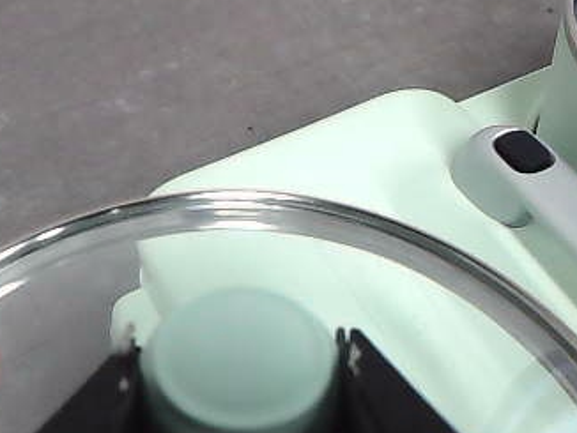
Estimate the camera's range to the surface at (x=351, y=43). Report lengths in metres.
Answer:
roughly 0.54 metres
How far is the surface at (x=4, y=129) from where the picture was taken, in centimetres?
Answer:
roughly 50 centimetres
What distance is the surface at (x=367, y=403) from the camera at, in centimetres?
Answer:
roughly 10 centimetres
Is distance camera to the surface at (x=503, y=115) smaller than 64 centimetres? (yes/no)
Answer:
yes
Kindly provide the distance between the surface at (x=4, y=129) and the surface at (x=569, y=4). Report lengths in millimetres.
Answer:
roughly 342 millimetres
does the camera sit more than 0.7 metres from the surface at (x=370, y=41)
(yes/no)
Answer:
no
